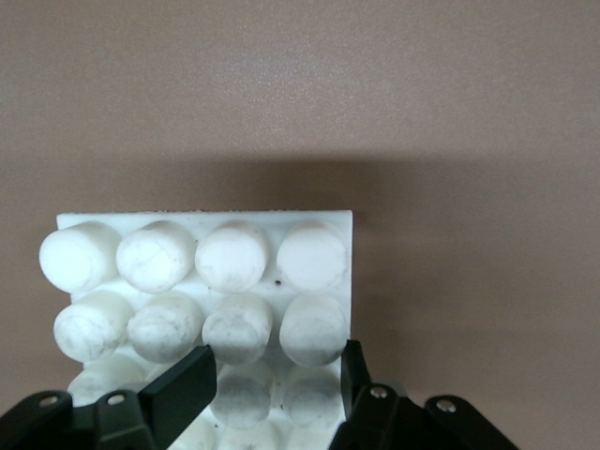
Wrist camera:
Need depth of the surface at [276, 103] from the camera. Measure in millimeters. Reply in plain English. Measured from the camera, the surface at [276, 103] is 146 millimeters away.
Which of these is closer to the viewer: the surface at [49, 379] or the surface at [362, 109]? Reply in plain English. Of the surface at [49, 379] and the surface at [362, 109], the camera is closer to the surface at [362, 109].
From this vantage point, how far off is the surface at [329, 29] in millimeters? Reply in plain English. The camera sees the surface at [329, 29] at a depth of 139 millimeters.
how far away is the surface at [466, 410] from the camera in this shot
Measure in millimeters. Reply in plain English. In this image, the depth of the surface at [466, 410] is roughly 103 millimeters.
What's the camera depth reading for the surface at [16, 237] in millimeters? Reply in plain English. Relative to the camera, the surface at [16, 237] sits at a depth of 168 millimeters.
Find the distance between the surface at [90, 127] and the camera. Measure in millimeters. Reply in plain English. The surface at [90, 127] lies at roughly 153 millimeters from the camera.
